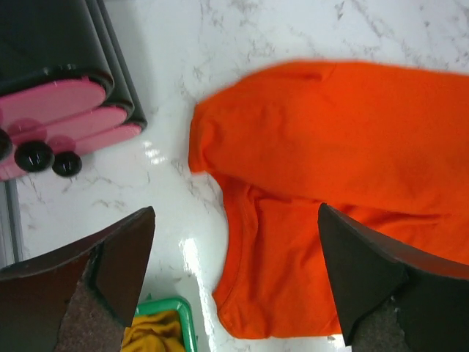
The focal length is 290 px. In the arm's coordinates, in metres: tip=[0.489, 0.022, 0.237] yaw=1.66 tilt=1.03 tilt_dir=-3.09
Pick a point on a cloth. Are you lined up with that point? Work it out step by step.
Cloth: pixel (360, 137)
Going straight down, the gripper lands at: (226, 218)
Error right in the image ≈ 0.176 m
Error up in the image ≈ 0.105 m
Image right, in the arm's axes = (cos(yaw), sin(yaw)) = (cos(1.66), sin(1.66)) = (-0.089, 0.996)
Image up, in the arm's axes = (-sin(yaw), cos(yaw)) = (-0.996, -0.089)
Move = error right * image right + error up * image up = 0.176 * (-0.089, 0.996) + 0.105 * (-0.996, -0.089) = (-0.120, 0.166) m
New position = tip + move = (0.489, 0.022) + (-0.120, 0.166) = (0.369, 0.188) m
Distance to move = sqrt((-0.120)^2 + 0.166^2) = 0.205 m
Lined up (within 0.02 m)? 0.205 >= 0.02, so no
